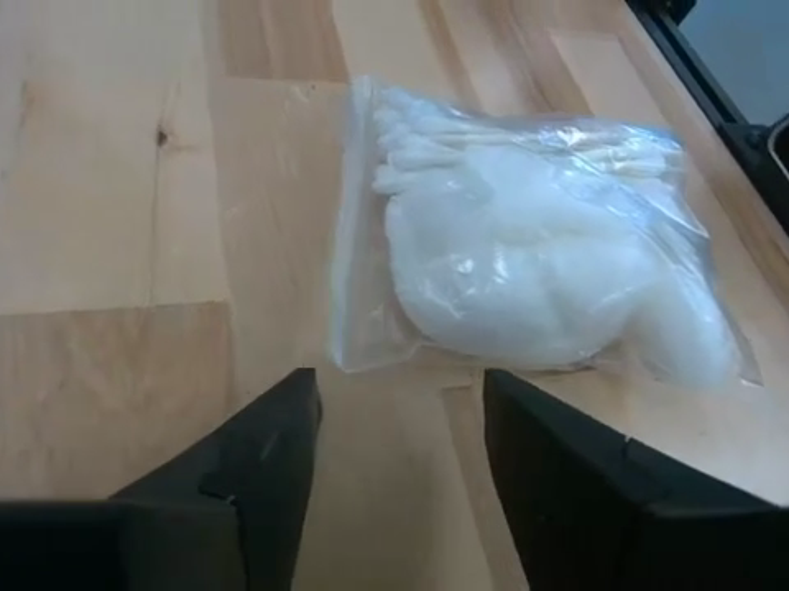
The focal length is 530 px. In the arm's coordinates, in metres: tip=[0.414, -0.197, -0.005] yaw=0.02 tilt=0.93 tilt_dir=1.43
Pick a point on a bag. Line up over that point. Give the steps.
Bag: pixel (539, 273)
Spot straight below the gripper: (397, 408)
Offset right in the picture ≈ 0.022 m
Offset up in the picture ≈ 0.019 m
Picture right, in the arm's axes = (cos(yaw), sin(yaw)) = (cos(0.02), sin(0.02)) = (1.000, 0.020)
Picture up, in the arm's axes = (-sin(yaw), cos(yaw)) = (-0.020, 1.000)
Move = offset right × picture right + offset up × picture up = 0.022 × (1.000, 0.020) + 0.019 × (-0.020, 1.000) = (0.022, 0.019) m
New position = tip + move = (0.414, -0.197) + (0.022, 0.019) = (0.436, -0.178) m
Distance to move = √(0.022² + 0.019²) = 0.029 m
Lined up before the move (within 0.02 m)? 0.029 ≥ 0.02, so no
